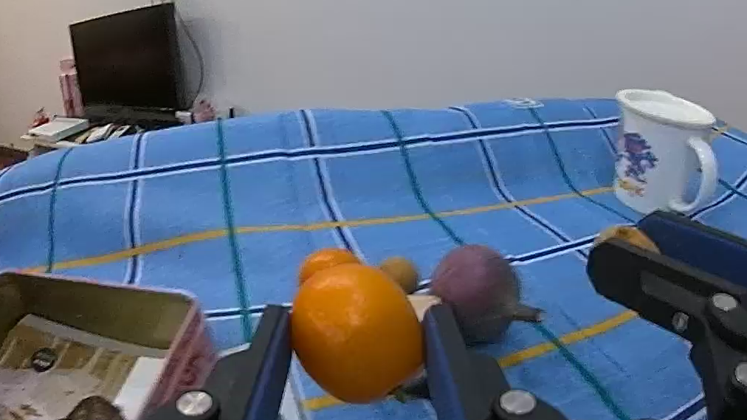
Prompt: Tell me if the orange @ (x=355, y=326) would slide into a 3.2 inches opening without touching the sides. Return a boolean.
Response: True

